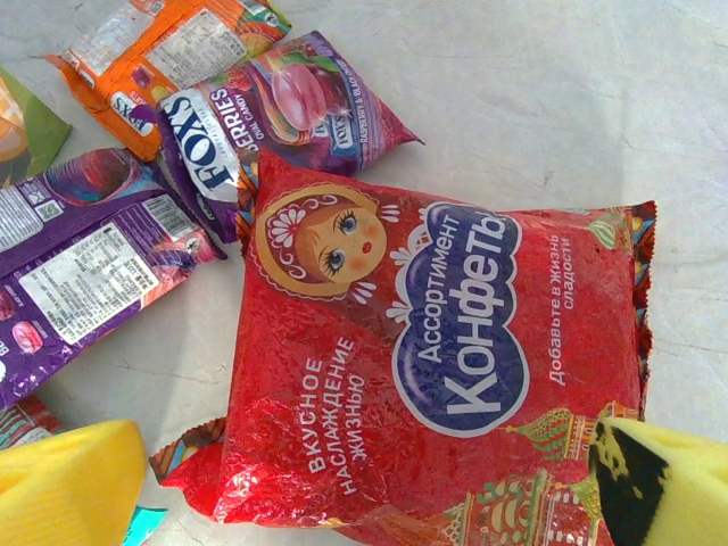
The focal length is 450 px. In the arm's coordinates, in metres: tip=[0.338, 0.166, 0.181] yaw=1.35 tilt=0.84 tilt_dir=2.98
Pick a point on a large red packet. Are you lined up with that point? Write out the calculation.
Large red packet: pixel (432, 377)
Going straight down, the gripper lands at: (382, 448)
Gap right in the image ~ 0.023 m
Gap up in the image ~ 0.029 m
Image right, in the arm's axes = (cos(yaw), sin(yaw)) = (cos(1.35), sin(1.35)) = (0.219, 0.976)
Image up, in the arm's axes = (-sin(yaw), cos(yaw)) = (-0.976, 0.219)
Move = gap right * image right + gap up * image up = 0.023 * (0.219, 0.976) + 0.029 * (-0.976, 0.219) = (-0.023, 0.029) m
New position = tip + move = (0.338, 0.166) + (-0.023, 0.029) = (0.315, 0.195) m
Length of the move = sqrt((-0.023)**2 + 0.029**2) = 0.037 m
Lined up (within 0.02 m)? 0.037 >= 0.02, so no
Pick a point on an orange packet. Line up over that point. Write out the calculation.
Orange packet: pixel (160, 51)
Going straight down, the gripper lands at: (382, 448)
Gap right in the image ~ -0.157 m
Gap up in the image ~ 0.273 m
Image right, in the arm's axes = (cos(yaw), sin(yaw)) = (cos(1.35), sin(1.35)) = (0.219, 0.976)
Image up, in the arm's axes = (-sin(yaw), cos(yaw)) = (-0.976, 0.219)
Move = gap right * image right + gap up * image up = -0.157 * (0.219, 0.976) + 0.273 * (-0.976, 0.219) = (-0.301, -0.093) m
New position = tip + move = (0.338, 0.166) + (-0.301, -0.093) = (0.037, 0.073) m
Length of the move = sqrt((-0.301)**2 + (-0.093)**2) = 0.315 m
Lined up before the move (within 0.02 m)? 0.315 >= 0.02, so no
